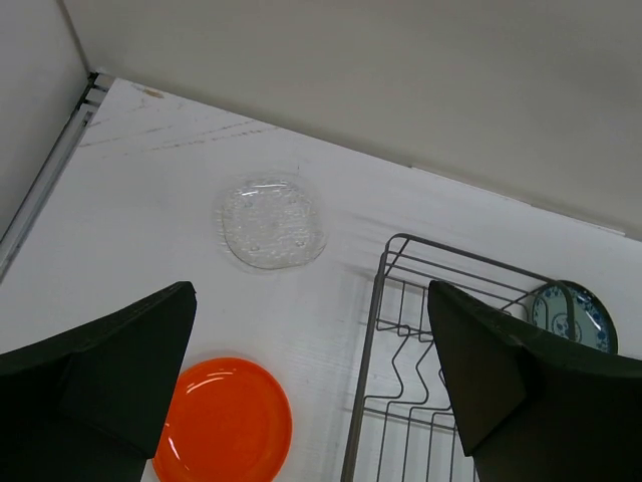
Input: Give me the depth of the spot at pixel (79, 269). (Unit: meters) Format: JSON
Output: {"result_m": 0.464}
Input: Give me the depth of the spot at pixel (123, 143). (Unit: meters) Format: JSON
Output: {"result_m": 0.537}
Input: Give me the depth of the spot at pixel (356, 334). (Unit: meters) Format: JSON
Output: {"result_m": 0.515}
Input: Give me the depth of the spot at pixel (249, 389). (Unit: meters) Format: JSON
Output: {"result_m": 0.453}
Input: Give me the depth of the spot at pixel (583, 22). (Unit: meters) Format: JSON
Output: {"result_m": 0.398}
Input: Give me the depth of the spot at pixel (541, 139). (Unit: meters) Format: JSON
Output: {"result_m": 0.551}
